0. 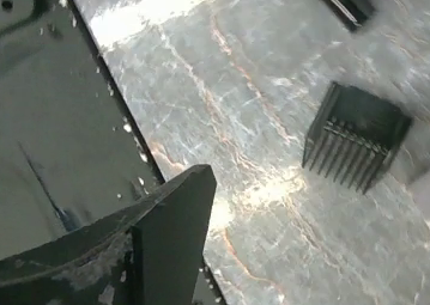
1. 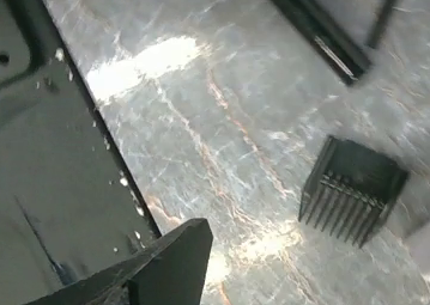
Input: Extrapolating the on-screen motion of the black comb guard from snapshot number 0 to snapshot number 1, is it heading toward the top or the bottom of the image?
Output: the bottom
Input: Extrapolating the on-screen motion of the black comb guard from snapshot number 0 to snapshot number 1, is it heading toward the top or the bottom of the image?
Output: the bottom
